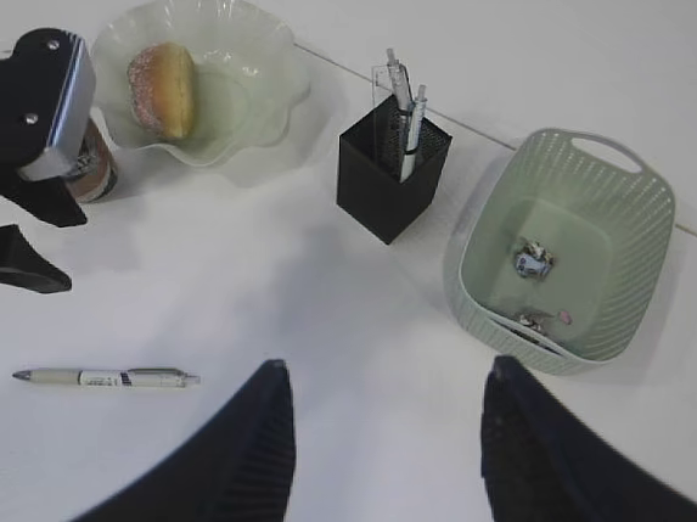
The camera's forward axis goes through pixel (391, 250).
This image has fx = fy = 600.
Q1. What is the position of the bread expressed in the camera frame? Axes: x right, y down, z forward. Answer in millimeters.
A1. (-220, -157, 584)

